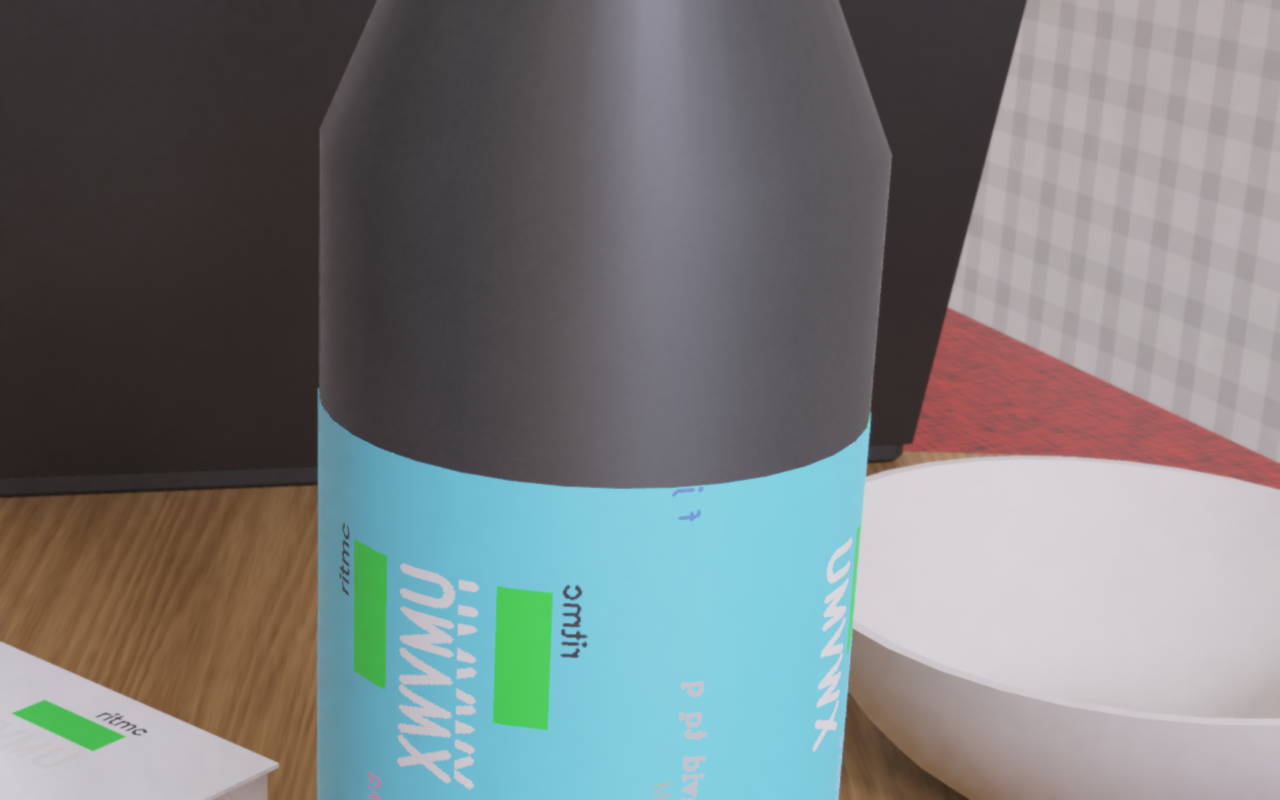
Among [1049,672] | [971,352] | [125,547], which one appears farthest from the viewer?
[971,352]

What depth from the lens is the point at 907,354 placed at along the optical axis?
707mm

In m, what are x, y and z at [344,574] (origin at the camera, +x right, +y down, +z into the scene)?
(-0.039, 0.023, 0.285)

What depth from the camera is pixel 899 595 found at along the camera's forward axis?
0.56 metres

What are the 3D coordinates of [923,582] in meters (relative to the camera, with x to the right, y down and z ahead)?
(0.074, 0.048, 0.564)

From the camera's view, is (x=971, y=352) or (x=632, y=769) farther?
(x=971, y=352)

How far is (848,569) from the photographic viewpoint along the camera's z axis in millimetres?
292

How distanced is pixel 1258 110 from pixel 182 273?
1.678 feet

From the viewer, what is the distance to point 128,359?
642 millimetres

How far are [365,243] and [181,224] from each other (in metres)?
0.36

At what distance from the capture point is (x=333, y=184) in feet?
0.90

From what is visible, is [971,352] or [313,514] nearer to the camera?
[313,514]

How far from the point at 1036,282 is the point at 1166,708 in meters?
0.56

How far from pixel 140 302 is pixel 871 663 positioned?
0.886ft

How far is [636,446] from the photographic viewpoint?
0.857ft

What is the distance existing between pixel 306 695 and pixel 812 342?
0.31 meters

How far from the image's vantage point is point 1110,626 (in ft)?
1.87

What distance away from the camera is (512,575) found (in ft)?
0.88

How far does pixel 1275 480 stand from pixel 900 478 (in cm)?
23.4

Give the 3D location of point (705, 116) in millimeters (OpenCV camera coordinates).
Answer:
(8, -34, 255)

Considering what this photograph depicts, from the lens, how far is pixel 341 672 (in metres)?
0.29

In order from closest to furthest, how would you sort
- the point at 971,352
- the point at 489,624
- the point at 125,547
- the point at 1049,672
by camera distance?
the point at 489,624 < the point at 1049,672 < the point at 125,547 < the point at 971,352
